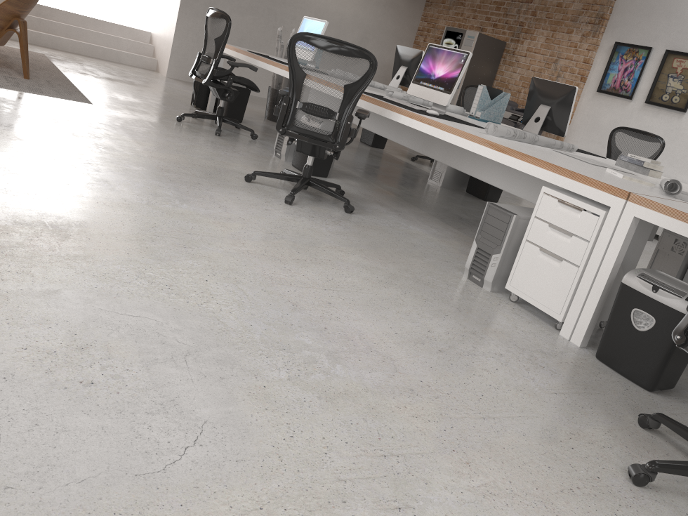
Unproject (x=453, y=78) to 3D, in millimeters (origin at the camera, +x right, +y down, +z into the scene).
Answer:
(795, -1300, 4449)

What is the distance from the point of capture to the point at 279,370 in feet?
6.70

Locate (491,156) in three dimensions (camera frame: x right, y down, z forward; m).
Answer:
(0.83, -0.58, 3.50)

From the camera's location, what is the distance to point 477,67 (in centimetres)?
915

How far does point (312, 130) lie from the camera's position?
4018mm

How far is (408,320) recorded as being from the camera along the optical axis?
2.75 metres

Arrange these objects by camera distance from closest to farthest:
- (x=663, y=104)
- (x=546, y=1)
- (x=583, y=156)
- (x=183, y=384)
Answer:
(x=183, y=384) → (x=583, y=156) → (x=663, y=104) → (x=546, y=1)

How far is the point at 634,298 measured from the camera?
9.07 feet

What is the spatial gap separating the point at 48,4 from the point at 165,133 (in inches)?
232

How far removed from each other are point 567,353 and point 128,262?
6.52 ft

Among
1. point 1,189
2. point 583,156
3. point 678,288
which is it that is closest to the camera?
point 678,288

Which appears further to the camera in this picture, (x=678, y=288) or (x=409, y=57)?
(x=409, y=57)

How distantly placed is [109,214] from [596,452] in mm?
2309

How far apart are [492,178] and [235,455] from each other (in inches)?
139

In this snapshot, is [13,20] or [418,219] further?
[13,20]

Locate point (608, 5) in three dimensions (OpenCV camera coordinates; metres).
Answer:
(3.42, -3.26, 7.93)

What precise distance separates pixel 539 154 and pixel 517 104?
19.2ft

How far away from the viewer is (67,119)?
462 cm

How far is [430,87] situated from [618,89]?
14.3ft

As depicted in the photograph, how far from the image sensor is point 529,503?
1745 millimetres

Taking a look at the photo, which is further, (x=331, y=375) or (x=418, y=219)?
(x=418, y=219)

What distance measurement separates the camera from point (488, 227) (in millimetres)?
3466

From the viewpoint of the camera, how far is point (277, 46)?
24.3 ft
